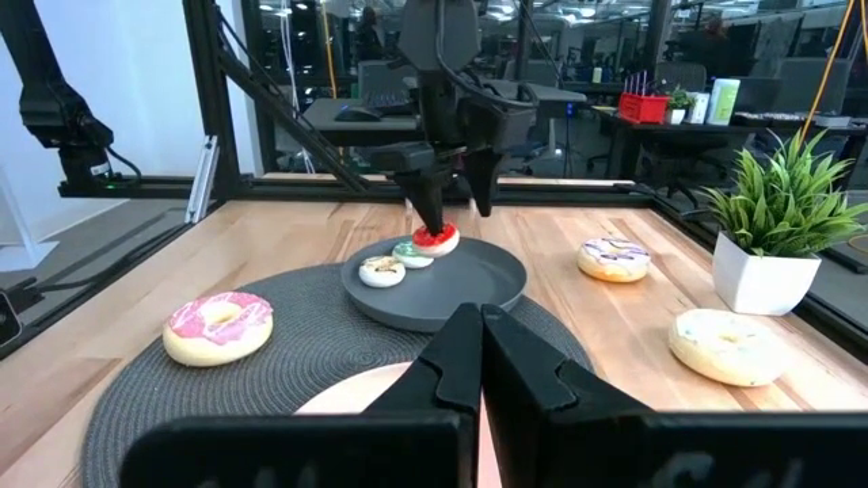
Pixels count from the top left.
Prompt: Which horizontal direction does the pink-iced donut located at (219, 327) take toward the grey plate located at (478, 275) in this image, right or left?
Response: Right.

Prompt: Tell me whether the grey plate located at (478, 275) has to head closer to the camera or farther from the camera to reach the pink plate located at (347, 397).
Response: Closer.

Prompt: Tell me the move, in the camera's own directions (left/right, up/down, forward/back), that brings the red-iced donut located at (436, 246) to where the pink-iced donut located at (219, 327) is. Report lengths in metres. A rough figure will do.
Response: Left: 0.17 m, down: 0.07 m and back: 0.09 m.

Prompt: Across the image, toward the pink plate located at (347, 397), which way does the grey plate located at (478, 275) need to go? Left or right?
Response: Left.

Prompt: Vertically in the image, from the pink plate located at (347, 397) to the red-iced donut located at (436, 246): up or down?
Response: Up.

